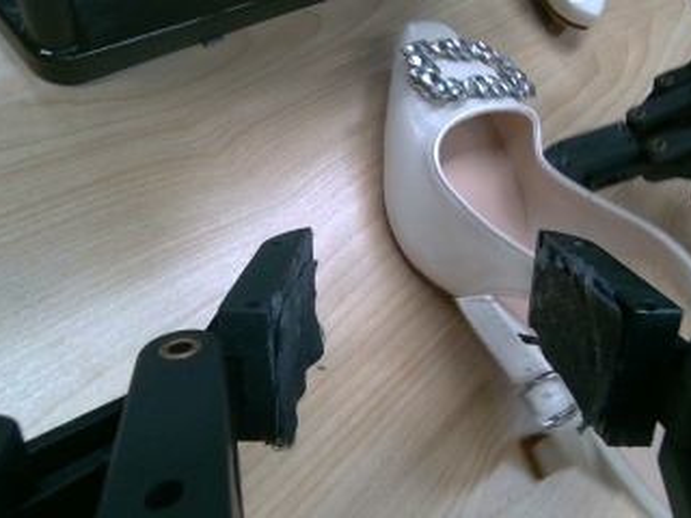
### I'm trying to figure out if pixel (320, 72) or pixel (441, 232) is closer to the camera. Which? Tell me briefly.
Pixel (441, 232) is closer to the camera.

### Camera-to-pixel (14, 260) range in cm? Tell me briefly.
I'd say 15.6 centimetres.

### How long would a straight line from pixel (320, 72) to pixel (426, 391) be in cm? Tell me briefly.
Just about 15.7 centimetres.

